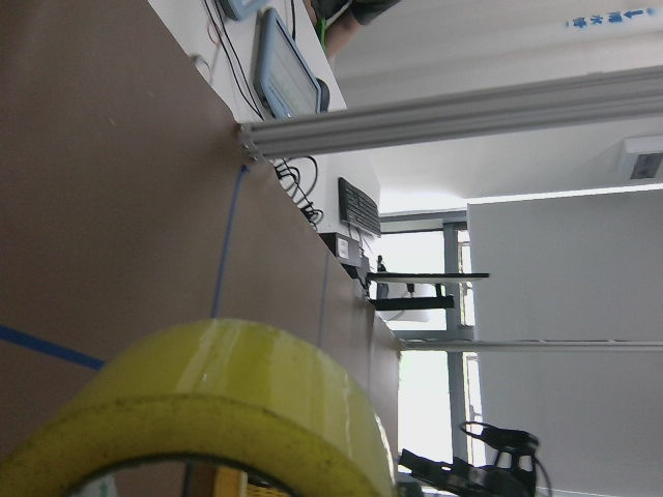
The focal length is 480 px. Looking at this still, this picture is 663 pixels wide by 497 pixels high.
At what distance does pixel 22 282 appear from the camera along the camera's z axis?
1.301 ft

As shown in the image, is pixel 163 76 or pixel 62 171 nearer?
pixel 62 171

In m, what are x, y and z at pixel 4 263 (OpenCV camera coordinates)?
(-0.261, 0.010, 0.383)

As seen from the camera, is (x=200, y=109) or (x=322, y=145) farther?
(x=322, y=145)

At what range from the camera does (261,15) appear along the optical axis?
3.175 ft

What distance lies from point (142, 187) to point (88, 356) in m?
0.189

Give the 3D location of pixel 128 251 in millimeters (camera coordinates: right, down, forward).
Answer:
(-216, 1, 512)

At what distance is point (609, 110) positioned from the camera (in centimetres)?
58.3

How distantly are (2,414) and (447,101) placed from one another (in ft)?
1.907

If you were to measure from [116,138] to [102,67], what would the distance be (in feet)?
0.232

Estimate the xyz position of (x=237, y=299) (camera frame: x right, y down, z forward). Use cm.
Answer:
(-13.9, 7.3, 71.1)

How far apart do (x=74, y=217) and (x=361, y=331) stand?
957 millimetres

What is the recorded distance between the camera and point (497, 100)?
23.87 inches

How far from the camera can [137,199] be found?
1.731ft

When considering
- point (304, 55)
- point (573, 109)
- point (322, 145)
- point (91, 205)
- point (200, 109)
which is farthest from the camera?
point (304, 55)

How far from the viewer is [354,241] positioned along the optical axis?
1.425m

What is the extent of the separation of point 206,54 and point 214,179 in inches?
9.52

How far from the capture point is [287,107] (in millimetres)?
1020

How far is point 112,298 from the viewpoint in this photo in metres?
0.487

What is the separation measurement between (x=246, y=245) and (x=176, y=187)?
17.7 centimetres

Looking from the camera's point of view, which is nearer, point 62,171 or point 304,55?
point 62,171

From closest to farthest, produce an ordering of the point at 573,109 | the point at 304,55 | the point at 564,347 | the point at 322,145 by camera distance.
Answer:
1. the point at 573,109
2. the point at 322,145
3. the point at 304,55
4. the point at 564,347

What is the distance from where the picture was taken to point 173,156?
0.588 metres
